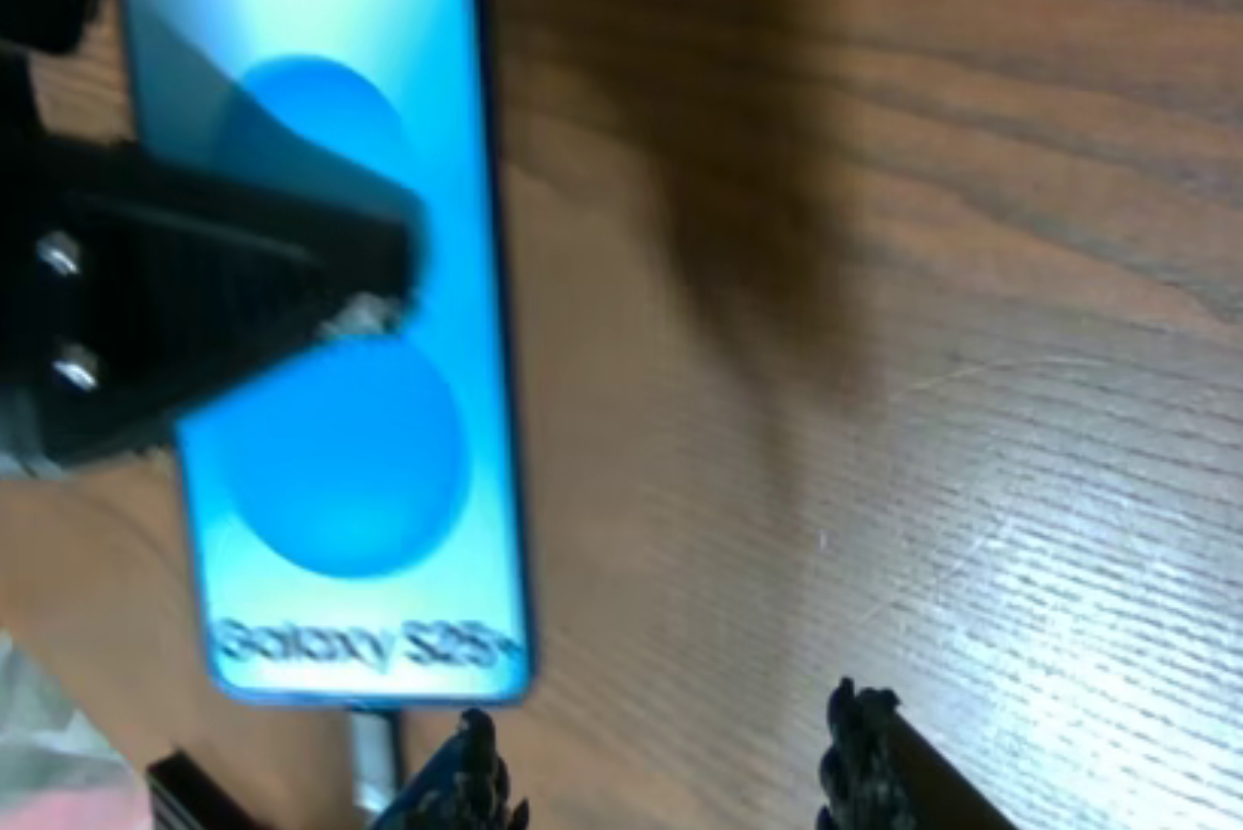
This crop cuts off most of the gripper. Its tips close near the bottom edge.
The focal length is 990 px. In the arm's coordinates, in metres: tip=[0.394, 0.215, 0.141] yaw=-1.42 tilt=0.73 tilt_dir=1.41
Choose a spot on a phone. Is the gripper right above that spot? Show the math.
Phone: pixel (302, 7)
Where the gripper would land: (1107, 486)
Offset right in the image ≈ -0.120 m
Offset up in the image ≈ 0.092 m
Image right, in the arm's axes = (cos(yaw), sin(yaw)) = (cos(-1.42), sin(-1.42)) = (0.150, -0.989)
Image up, in the arm's axes = (-sin(yaw), cos(yaw)) = (0.989, 0.150)
Move = offset right × image right + offset up × image up = -0.120 × (0.150, -0.989) + 0.092 × (0.989, 0.150) = (0.073, 0.132) m
Goal = tip + move = (0.394, 0.215) + (0.073, 0.132) = (0.467, 0.347) m
Distance to move = √(0.073² + 0.132²) = 0.151 m
Lined up (within 0.02 m)? 0.151 ≥ 0.02, so no
